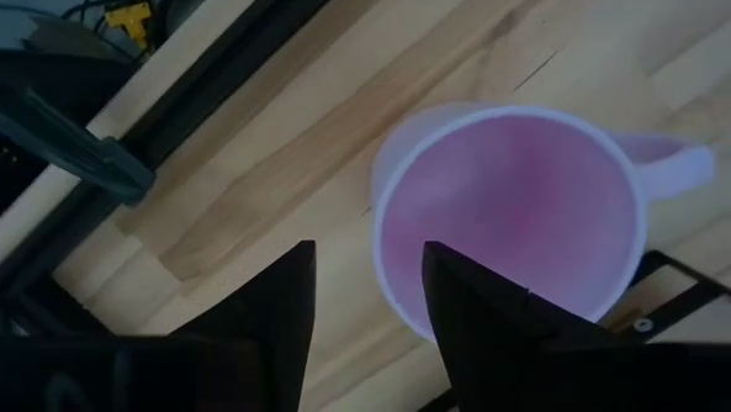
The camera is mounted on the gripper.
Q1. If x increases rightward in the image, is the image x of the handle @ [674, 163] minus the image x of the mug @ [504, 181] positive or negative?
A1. Positive.

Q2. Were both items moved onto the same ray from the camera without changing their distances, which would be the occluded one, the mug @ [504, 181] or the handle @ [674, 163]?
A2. The mug.

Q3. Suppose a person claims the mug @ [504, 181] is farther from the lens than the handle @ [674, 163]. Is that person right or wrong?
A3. Right.

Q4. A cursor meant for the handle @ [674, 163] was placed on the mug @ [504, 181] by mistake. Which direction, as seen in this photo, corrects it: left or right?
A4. Right.

